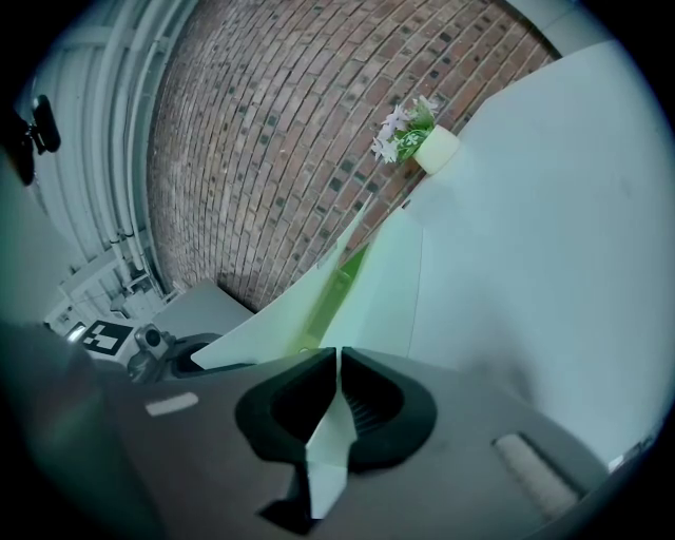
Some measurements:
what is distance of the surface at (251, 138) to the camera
49.4 cm
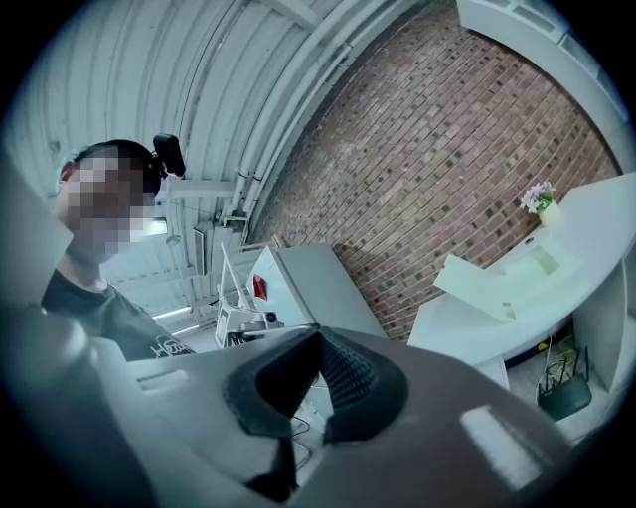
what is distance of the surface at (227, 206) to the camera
163.8 cm
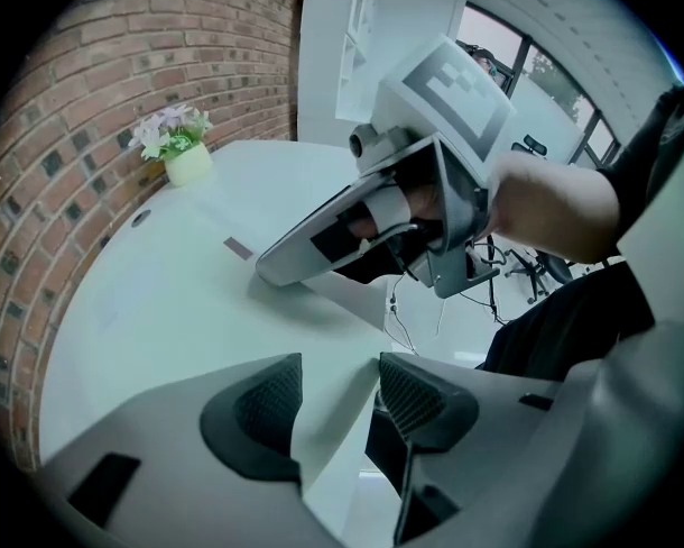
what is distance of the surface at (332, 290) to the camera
19.1 cm
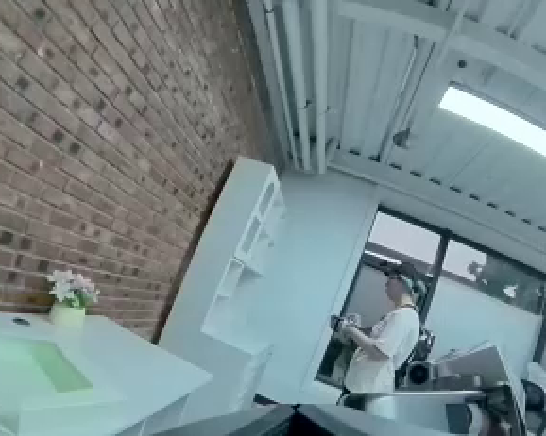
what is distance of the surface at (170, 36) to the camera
108.9 cm
